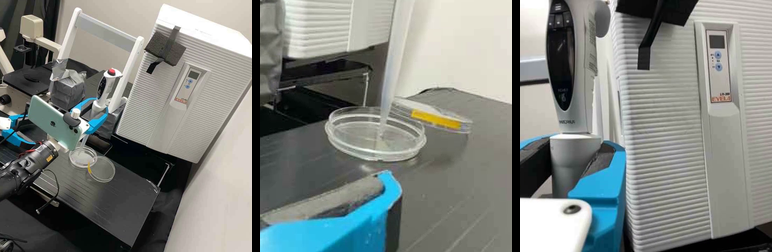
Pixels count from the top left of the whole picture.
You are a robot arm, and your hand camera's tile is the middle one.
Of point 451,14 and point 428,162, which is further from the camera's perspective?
point 451,14

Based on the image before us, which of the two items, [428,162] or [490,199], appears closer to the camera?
[490,199]

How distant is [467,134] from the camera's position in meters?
0.393

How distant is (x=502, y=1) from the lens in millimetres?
639

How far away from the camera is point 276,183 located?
24.7 cm

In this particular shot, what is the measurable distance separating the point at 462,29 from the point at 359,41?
0.209 m

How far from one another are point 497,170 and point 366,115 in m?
0.140

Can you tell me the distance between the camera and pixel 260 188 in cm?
23.7

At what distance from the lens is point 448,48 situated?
700 millimetres

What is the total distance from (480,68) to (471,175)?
16.44 inches

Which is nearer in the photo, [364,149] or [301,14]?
[364,149]

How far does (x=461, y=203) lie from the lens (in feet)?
0.843

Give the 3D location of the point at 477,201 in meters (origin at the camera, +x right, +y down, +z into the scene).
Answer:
(0.064, 0.054, 0.264)

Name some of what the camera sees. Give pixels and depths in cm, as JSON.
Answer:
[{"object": "open dish", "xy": [336, 134], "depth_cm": 33.1}]

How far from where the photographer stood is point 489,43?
2.176 ft

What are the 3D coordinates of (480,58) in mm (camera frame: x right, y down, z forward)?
(167, -122, 677)

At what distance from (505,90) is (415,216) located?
488 mm

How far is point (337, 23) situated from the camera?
0.505m
